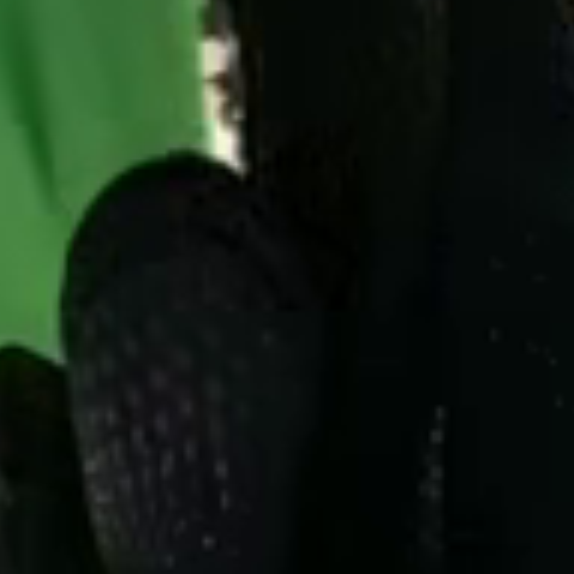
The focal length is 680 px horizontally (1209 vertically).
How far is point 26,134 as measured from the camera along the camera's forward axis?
4.122 feet

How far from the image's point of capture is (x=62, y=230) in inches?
51.68

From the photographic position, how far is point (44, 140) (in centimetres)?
127.7

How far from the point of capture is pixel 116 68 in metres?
1.358

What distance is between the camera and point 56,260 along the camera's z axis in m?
1.310
